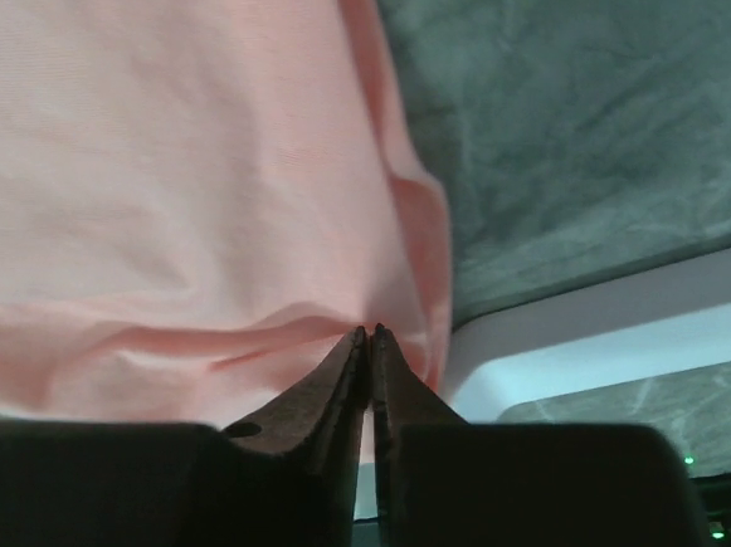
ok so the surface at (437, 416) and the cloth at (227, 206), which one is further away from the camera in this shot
The cloth at (227, 206)
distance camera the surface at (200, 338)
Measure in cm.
Approximately 17.1 centimetres
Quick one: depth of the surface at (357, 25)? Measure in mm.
Approximately 101 millimetres
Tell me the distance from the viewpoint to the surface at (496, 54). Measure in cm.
Approximately 10.7 centimetres
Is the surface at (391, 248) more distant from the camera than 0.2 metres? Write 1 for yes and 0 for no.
0
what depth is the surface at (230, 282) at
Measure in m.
Approximately 0.148 metres
